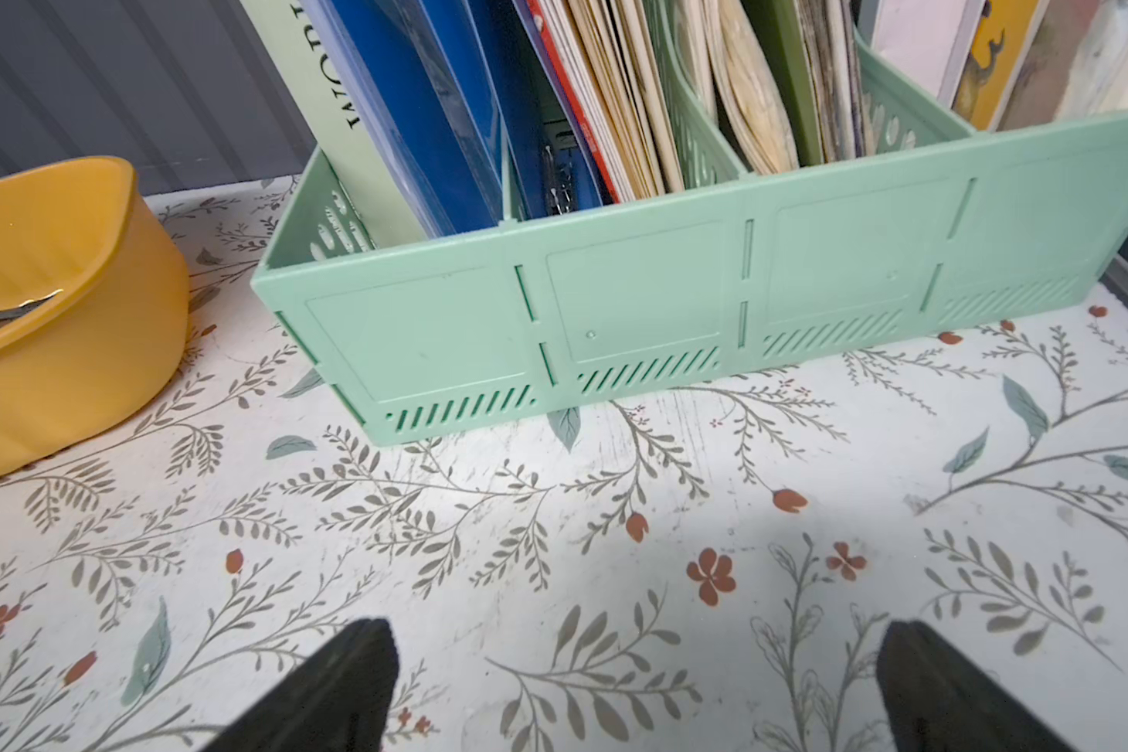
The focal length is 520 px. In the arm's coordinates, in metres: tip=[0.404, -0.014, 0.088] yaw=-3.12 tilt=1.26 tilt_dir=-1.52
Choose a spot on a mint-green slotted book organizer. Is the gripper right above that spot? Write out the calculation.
Mint-green slotted book organizer: pixel (460, 332)
Spot straight below the gripper: (666, 747)
Gap right in the image ≈ -0.073 m
Gap up in the image ≈ 0.112 m
Image right, in the arm's axes = (cos(yaw), sin(yaw)) = (cos(-3.12), sin(-3.12)) = (-1.000, -0.022)
Image up, in the arm's axes = (-sin(yaw), cos(yaw)) = (0.022, -1.000)
Move = gap right × image right + gap up × image up = -0.073 × (-1.000, -0.022) + 0.112 × (0.022, -1.000) = (0.075, -0.110) m
Target = tip + move = (0.404, -0.014) + (0.075, -0.110) = (0.479, -0.124) m
Length of the move = √(0.075² + (-0.110)²) = 0.133 m
Lined up (within 0.02 m)? 0.133 ≥ 0.02, so no
